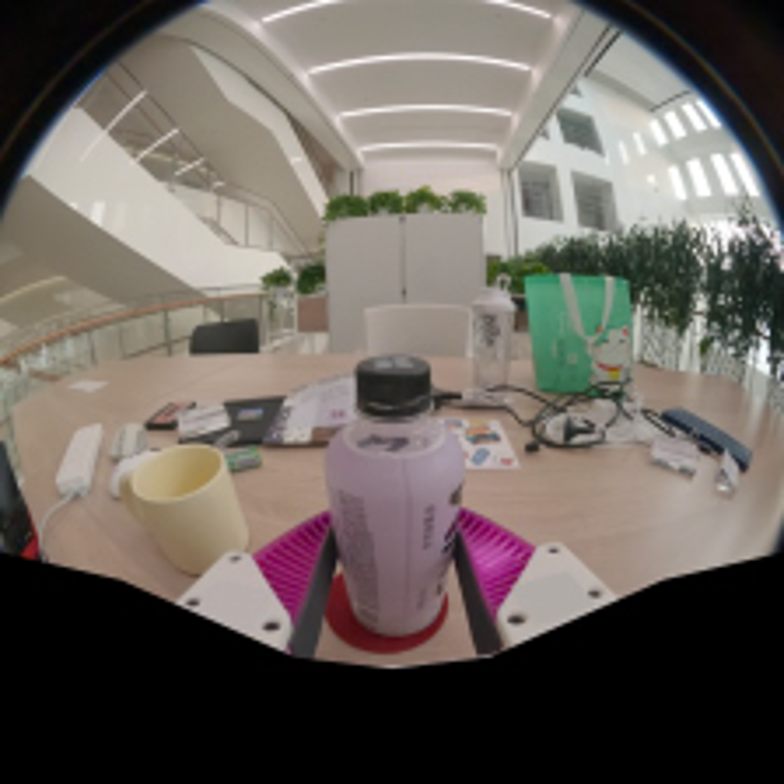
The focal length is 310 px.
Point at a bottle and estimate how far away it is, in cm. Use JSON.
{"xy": [397, 474], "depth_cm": 9.9}
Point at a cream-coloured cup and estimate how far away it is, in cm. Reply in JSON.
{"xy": [187, 498], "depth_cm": 16.8}
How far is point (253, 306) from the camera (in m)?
4.479
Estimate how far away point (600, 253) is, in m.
2.927
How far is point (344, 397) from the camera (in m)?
0.541
